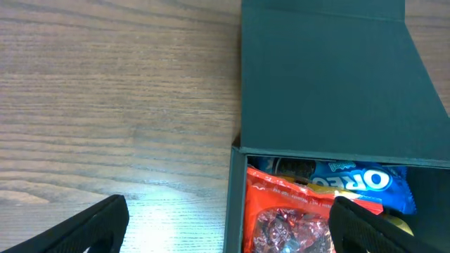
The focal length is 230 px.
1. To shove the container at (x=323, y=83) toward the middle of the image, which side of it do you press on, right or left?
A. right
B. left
A. right
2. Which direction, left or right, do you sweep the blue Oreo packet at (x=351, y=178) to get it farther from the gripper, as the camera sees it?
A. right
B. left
A. right
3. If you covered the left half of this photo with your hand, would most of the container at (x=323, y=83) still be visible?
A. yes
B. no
A. yes
